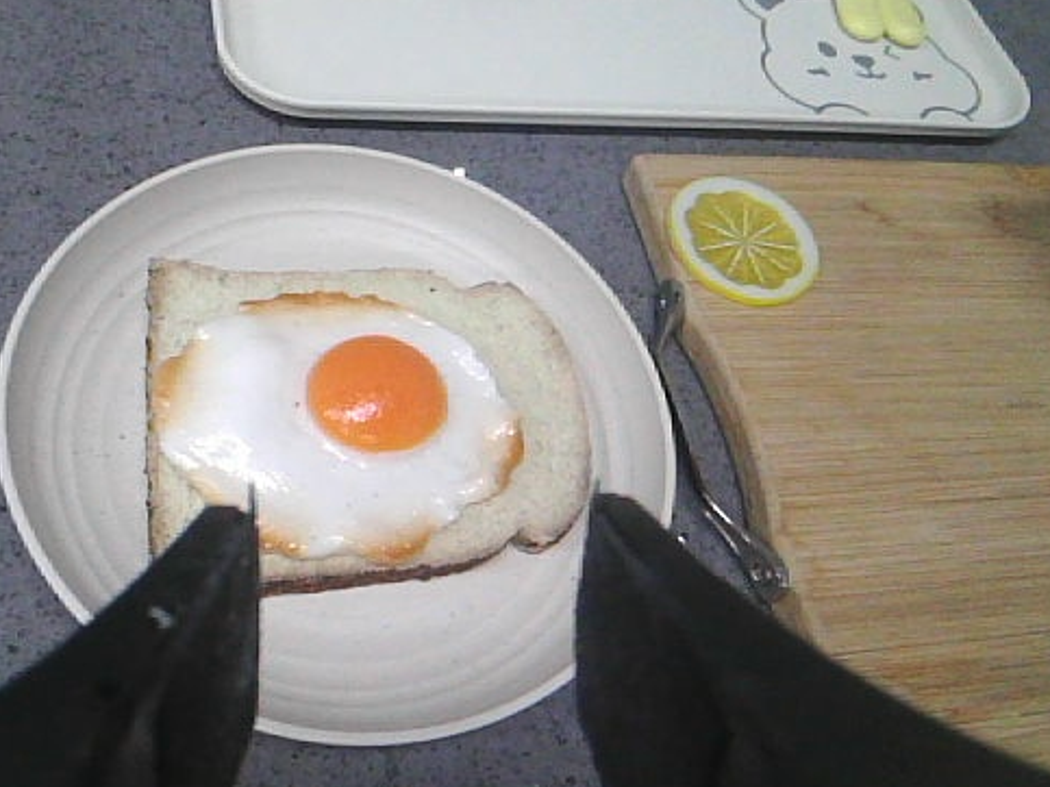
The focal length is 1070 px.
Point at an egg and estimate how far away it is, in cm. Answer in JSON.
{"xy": [361, 420], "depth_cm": 30.9}
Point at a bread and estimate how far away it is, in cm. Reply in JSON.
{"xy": [496, 318], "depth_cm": 34.9}
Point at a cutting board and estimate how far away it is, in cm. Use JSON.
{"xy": [914, 411], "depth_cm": 37.2}
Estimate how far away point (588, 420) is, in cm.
33.9
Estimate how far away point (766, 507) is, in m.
0.34
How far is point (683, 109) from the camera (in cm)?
47.4
